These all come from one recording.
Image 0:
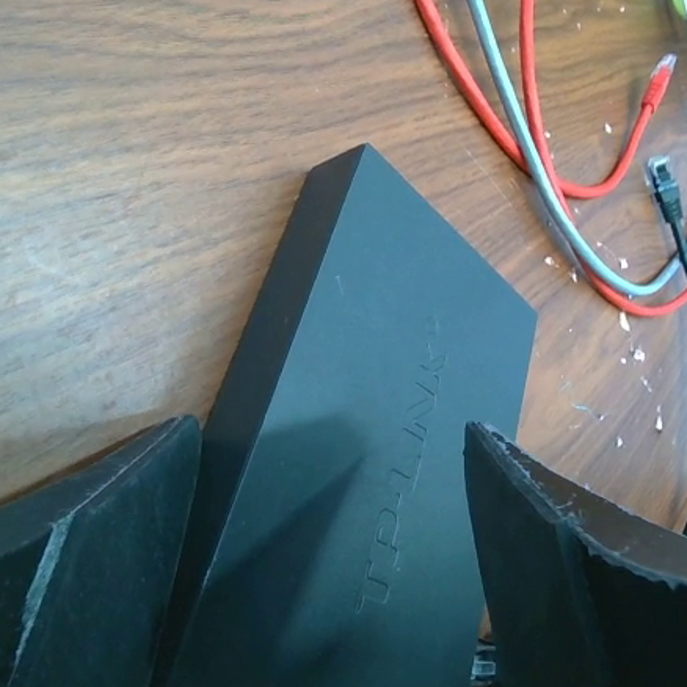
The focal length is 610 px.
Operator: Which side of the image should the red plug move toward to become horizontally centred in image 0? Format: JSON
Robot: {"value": "left"}
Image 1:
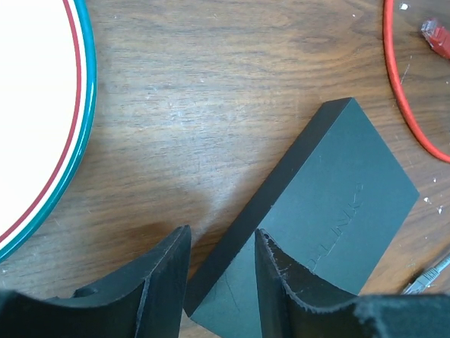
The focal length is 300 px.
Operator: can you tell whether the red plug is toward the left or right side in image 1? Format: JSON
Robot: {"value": "right"}
